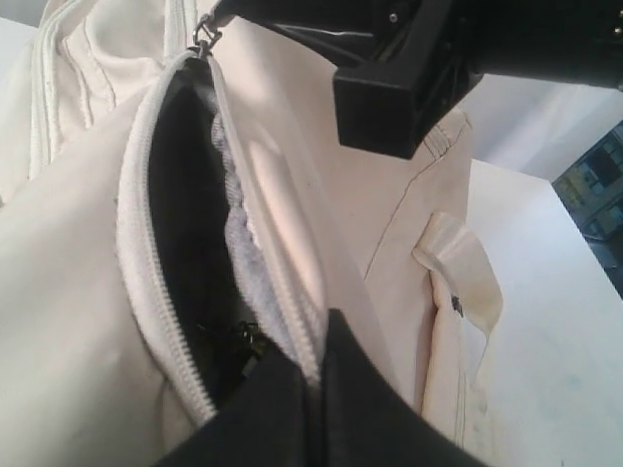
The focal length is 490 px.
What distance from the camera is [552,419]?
466 mm

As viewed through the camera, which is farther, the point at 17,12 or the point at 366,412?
the point at 17,12

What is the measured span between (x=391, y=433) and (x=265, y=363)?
2.9cm

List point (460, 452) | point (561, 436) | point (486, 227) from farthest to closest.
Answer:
point (486, 227) → point (561, 436) → point (460, 452)

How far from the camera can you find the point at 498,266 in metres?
0.584

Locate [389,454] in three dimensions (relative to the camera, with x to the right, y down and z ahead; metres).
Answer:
(0.010, 0.028, 0.064)

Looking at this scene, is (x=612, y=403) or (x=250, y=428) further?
(x=612, y=403)

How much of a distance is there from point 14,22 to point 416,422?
24.36 inches

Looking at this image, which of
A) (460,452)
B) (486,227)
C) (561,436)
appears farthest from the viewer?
(486,227)

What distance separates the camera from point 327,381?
8.5 centimetres

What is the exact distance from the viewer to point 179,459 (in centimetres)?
6.3

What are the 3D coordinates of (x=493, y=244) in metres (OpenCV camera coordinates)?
(0.224, 0.013, 0.613)

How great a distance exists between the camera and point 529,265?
0.617 m

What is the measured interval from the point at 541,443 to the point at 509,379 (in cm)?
5.7

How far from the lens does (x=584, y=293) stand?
2.076 feet

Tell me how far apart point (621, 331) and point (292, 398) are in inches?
26.06

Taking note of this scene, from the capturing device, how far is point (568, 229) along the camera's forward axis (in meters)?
0.732

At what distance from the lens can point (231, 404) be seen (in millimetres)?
78

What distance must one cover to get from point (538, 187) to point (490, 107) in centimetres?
14.6

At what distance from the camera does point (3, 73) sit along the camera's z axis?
470 mm

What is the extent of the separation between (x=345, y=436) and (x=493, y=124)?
0.827m

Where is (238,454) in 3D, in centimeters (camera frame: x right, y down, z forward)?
(-0.9, 2.8, 6.4)

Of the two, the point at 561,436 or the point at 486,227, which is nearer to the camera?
the point at 561,436
